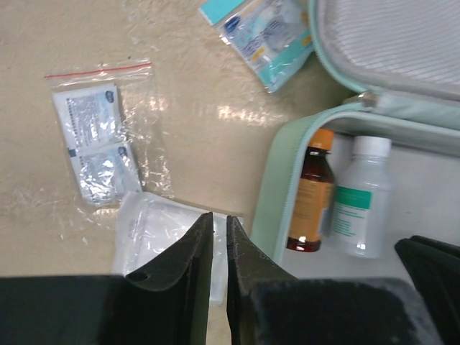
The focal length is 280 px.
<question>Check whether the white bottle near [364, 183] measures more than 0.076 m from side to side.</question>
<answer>No</answer>
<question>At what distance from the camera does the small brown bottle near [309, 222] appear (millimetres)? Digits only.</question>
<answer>218</answer>
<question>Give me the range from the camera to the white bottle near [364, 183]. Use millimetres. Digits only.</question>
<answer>222</answer>
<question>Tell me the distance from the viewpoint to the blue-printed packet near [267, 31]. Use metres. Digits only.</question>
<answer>0.238</answer>
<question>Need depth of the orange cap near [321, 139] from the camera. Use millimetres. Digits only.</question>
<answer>221</answer>
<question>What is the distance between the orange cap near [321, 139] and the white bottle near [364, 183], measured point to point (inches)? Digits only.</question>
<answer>1.9</answer>
